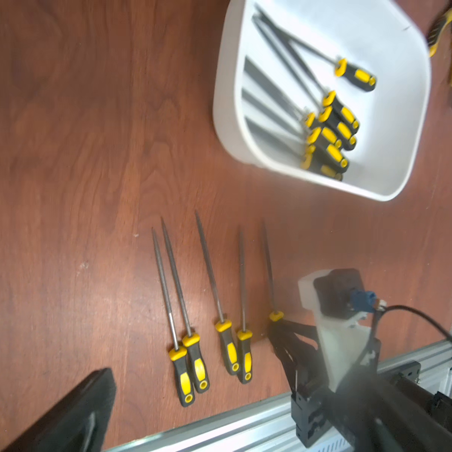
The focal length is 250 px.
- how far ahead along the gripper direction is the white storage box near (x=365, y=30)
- 265 millimeters
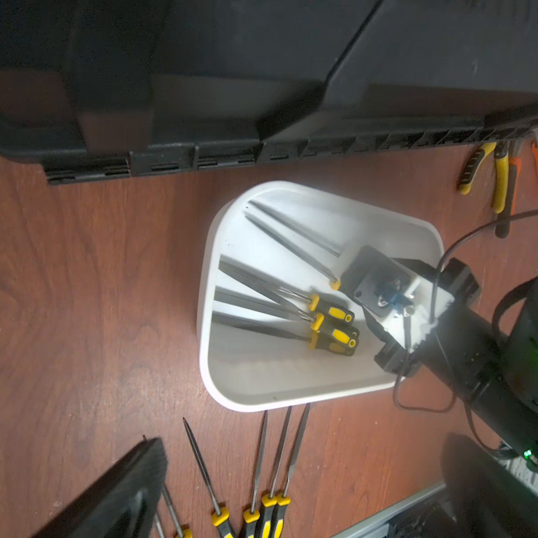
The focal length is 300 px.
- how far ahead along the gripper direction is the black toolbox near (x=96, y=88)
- 19 millimeters
